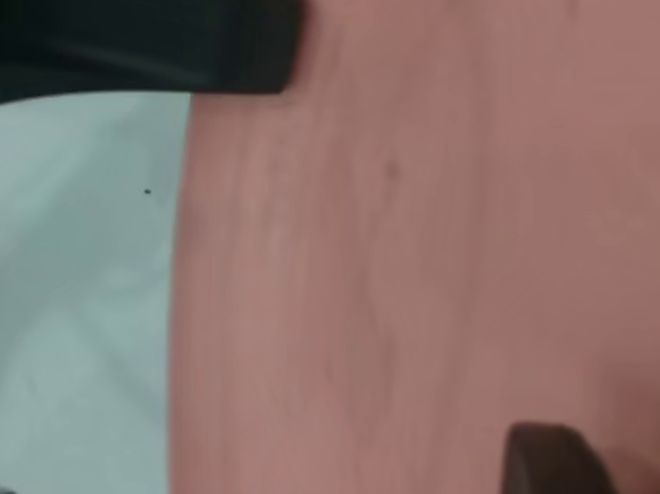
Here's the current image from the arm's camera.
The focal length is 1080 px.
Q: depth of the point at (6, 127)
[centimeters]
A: That's 55.8 centimeters.
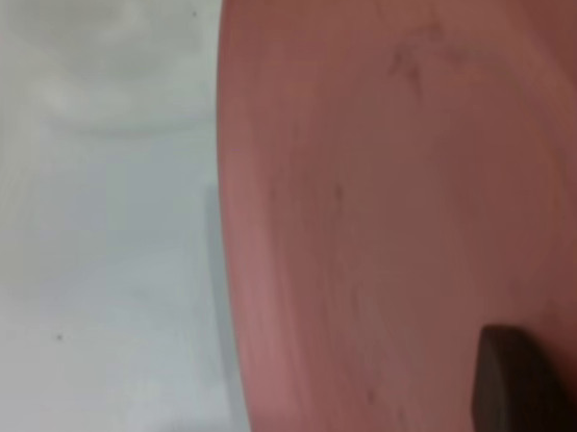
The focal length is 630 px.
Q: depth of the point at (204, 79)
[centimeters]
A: That's 37.6 centimeters.
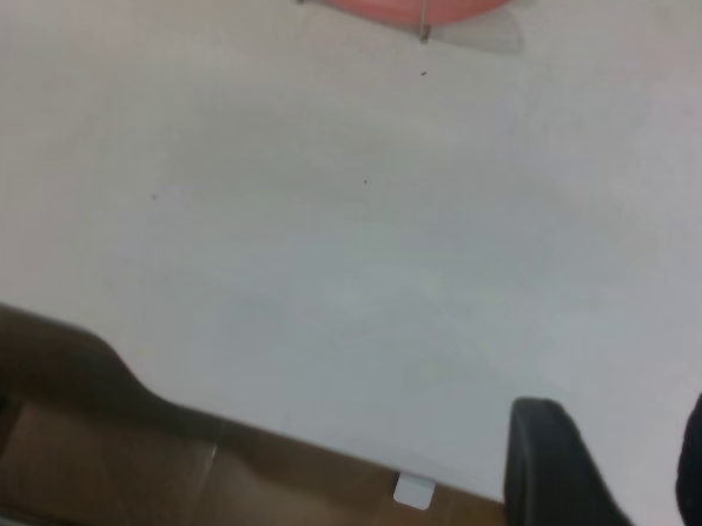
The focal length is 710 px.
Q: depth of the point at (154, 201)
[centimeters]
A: That's 42.5 centimeters.
